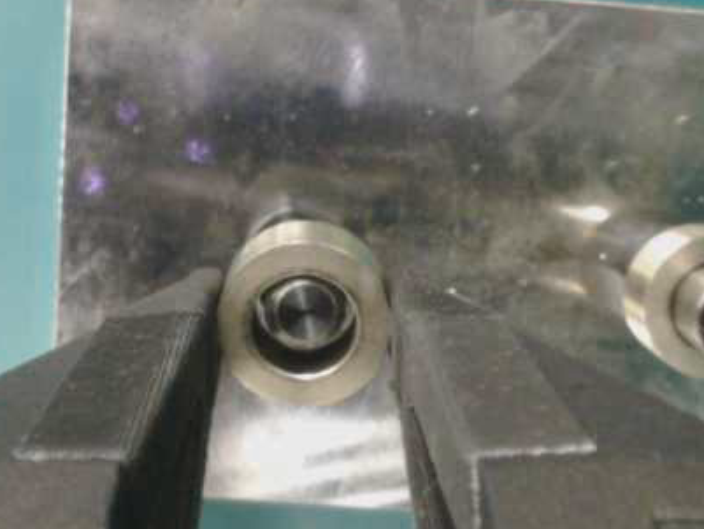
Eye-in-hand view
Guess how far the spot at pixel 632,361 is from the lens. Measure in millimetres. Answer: Approximately 221 mm.
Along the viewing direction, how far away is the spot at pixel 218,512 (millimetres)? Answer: Approximately 246 mm.
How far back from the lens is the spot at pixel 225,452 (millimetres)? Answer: Approximately 217 mm.
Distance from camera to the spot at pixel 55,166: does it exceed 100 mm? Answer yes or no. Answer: Yes.
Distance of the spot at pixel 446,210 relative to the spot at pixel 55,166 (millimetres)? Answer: Approximately 81 mm.
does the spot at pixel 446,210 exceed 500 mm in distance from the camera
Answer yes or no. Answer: No.
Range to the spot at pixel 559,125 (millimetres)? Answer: Approximately 212 mm.
